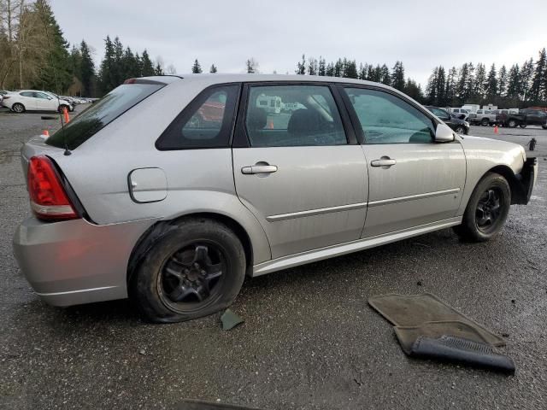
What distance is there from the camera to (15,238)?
2.30 meters

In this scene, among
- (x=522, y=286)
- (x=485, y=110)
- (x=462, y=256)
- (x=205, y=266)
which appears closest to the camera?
(x=205, y=266)

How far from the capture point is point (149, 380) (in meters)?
2.11

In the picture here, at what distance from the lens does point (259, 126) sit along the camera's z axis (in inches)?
109

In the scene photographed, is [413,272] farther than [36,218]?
Yes

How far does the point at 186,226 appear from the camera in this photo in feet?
8.02

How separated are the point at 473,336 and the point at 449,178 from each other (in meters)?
1.60

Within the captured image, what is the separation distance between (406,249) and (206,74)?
2613 millimetres

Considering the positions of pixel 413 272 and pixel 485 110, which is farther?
pixel 485 110

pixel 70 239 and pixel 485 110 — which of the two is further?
pixel 485 110

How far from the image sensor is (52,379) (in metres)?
2.08

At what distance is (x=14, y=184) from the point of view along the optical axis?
6.67 metres

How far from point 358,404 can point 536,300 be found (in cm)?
195

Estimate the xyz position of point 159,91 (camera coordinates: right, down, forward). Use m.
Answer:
(-0.74, -0.74, 2.58)

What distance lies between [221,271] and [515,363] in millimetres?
1857

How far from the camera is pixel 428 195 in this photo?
3.53 meters

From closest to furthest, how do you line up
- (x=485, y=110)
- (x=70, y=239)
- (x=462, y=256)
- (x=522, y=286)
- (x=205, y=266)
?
(x=70, y=239)
(x=205, y=266)
(x=522, y=286)
(x=462, y=256)
(x=485, y=110)

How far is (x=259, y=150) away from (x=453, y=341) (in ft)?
5.66

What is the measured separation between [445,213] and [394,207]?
79 cm

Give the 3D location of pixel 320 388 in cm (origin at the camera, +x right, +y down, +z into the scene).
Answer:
(24, 96, 207)

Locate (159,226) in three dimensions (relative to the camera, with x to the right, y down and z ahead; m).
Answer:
(-0.69, 0.13, 2.40)

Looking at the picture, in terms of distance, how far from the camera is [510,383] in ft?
7.00

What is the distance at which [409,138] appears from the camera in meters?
3.47
